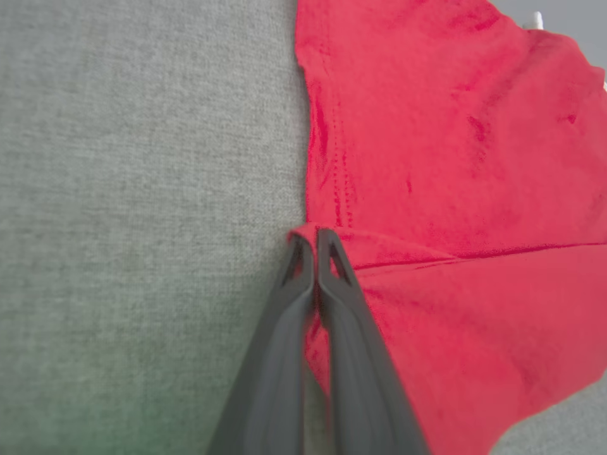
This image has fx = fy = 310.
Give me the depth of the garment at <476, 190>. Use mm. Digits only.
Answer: 143
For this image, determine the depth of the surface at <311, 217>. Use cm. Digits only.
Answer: 10.9
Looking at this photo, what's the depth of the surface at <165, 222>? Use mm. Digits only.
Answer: 93
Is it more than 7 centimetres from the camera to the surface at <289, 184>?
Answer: yep
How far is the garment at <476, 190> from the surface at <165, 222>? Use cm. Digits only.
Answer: 13.4
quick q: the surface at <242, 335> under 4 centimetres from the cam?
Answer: nope
